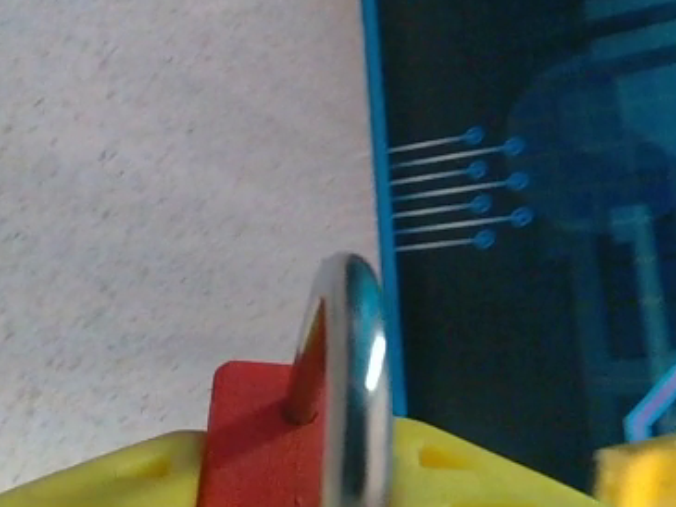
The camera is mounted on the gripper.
**What is the depth value of the surface at (621, 417)?**
68.5 centimeters

**Note to self: check how much farther the surface at (4, 171) is from the camera than the silver shackle near (349, 408).**
25.2 centimeters

**Estimate the camera's range to the surface at (34, 47).**
33.4 centimeters

**The surface at (299, 113) or the surface at (586, 184), farther from camera?**
the surface at (586, 184)

**Is the surface at (558, 324) more distant from the camera than 43 centimeters?**
yes

**please estimate depth for the surface at (652, 202)**
69.0 centimeters

**Calculate the distance from the surface at (558, 324) to the silver shackle near (349, 408).**
68.9 centimeters

**Taking depth into account, what's the distance between the surface at (4, 171) and the surface at (621, 417)?**
58.0 centimeters

